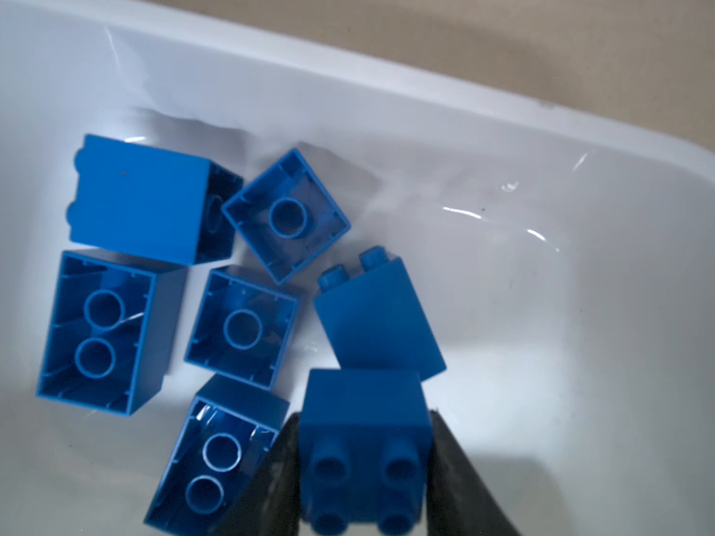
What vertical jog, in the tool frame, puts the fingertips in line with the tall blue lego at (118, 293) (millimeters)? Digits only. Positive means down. -26
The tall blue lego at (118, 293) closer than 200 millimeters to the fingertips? Yes
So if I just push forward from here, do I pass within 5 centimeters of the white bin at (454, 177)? No
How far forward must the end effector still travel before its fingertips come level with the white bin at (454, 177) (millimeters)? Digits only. 55
